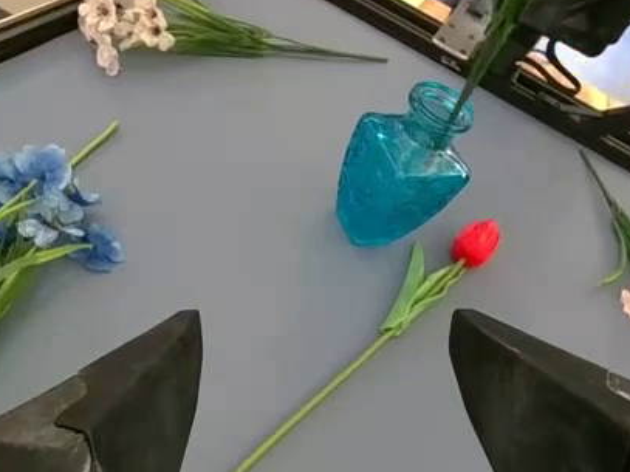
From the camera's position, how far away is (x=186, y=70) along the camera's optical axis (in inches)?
18.67

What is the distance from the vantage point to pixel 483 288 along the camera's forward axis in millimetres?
430

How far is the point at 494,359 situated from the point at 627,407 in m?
0.025

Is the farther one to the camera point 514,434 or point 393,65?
point 393,65

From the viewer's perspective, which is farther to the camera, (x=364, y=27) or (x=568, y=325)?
(x=364, y=27)

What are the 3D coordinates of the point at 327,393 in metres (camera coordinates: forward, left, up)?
(0.317, -0.007, -0.100)

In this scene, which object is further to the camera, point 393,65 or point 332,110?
point 393,65

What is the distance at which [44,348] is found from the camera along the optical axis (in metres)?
0.274

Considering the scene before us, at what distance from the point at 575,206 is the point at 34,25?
0.560 m

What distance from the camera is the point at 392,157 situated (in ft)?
1.131

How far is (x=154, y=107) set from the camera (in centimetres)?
42.9

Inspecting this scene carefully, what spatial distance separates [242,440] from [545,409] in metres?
0.239

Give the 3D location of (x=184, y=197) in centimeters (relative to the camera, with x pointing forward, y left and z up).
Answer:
(37.8, 10.0, 2.9)

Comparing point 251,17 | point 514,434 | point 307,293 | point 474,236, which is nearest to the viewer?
point 514,434

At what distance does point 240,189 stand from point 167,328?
318mm

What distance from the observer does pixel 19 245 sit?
281 mm

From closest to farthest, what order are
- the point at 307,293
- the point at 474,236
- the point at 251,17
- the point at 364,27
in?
the point at 307,293 → the point at 474,236 → the point at 251,17 → the point at 364,27

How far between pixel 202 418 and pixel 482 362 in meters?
0.227

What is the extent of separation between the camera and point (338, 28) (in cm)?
62.9

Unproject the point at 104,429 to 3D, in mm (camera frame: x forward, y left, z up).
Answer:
(59, 26, -24)

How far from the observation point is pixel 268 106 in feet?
1.586

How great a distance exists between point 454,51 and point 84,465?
68.5cm

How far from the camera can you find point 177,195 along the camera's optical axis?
377 mm
